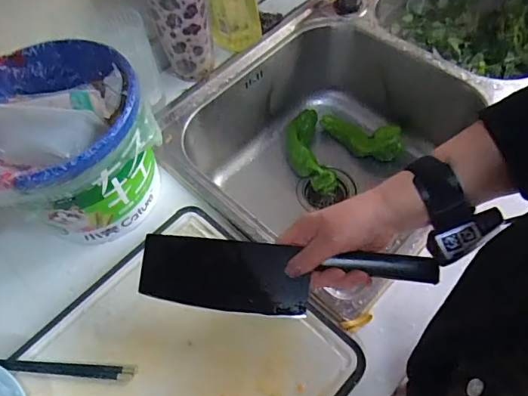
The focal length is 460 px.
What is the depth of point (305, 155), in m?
0.87
